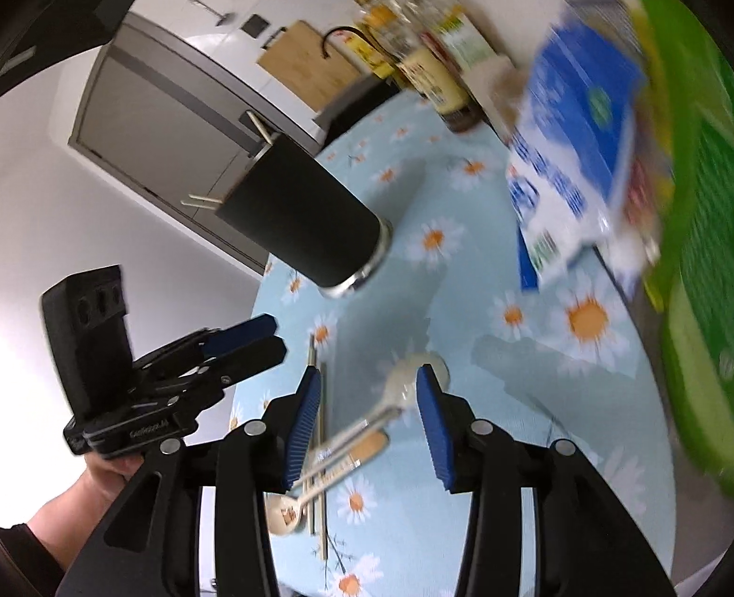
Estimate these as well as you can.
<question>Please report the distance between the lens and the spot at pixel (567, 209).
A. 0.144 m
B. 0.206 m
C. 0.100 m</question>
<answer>A</answer>
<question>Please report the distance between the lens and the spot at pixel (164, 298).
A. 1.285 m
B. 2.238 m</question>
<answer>A</answer>
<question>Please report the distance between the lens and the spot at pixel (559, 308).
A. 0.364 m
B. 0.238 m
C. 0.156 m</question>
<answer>C</answer>
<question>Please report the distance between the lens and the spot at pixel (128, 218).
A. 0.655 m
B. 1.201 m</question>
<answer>B</answer>
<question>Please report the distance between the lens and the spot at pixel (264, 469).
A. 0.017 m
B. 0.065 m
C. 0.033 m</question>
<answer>B</answer>
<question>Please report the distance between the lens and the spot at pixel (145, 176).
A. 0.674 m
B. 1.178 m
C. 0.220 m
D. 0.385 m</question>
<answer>B</answer>
